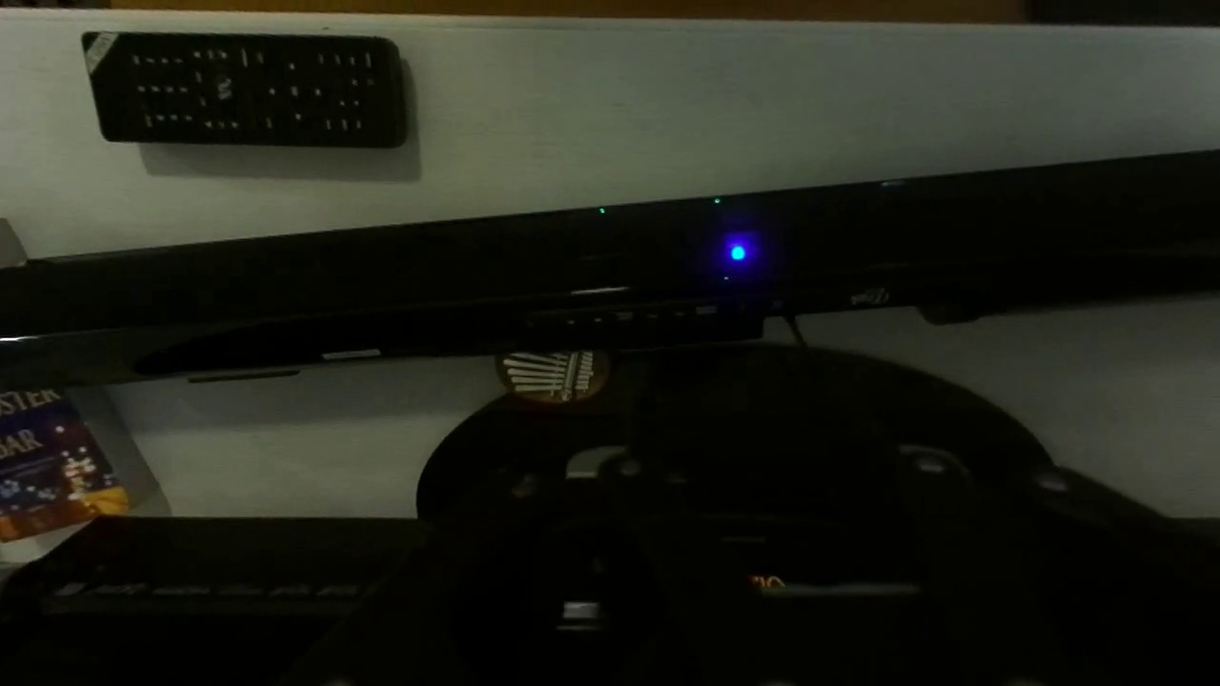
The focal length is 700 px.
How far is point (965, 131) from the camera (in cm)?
37.6
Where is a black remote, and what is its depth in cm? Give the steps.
Location: (231, 89)
Edges: (91, 86), (403, 93)
Span in pixels = √((403 - 91)² + (93 - 86)²) = 312 px
Actual span ≈ 16.1 cm
Distance from the camera = focal length · actual span / span in pixels = 700 · 16.1 / 312 = 36.1 cm
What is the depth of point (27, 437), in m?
0.433
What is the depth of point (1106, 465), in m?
0.437
